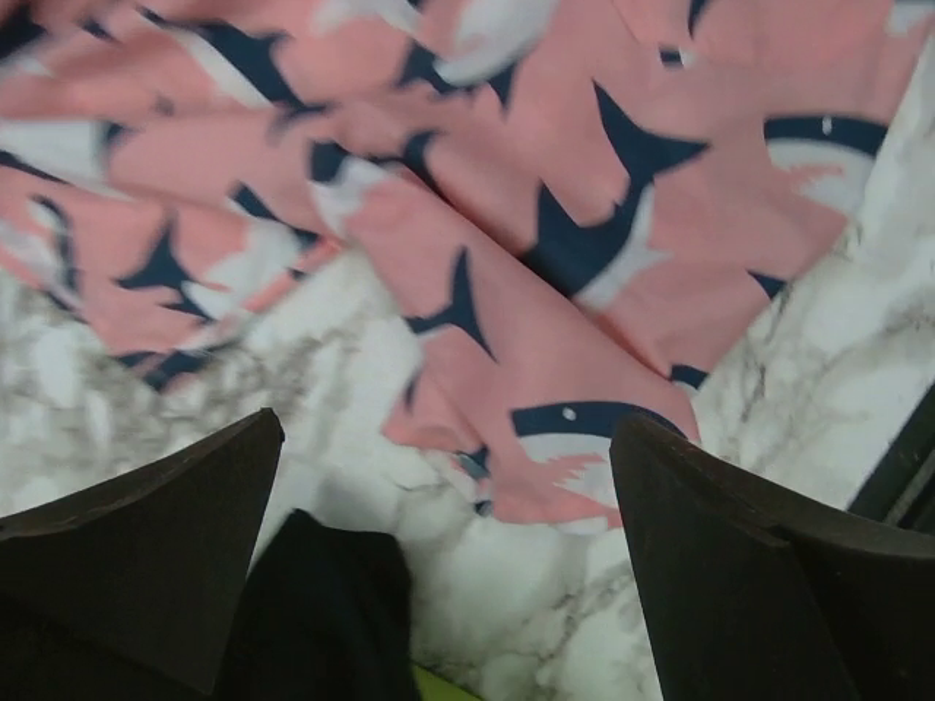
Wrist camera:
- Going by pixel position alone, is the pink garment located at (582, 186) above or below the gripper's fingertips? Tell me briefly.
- The pink garment located at (582, 186) appears above the gripper's fingertips in the image.
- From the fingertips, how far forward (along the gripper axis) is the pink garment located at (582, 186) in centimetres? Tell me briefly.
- 14.3 cm more.
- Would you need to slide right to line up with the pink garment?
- yes
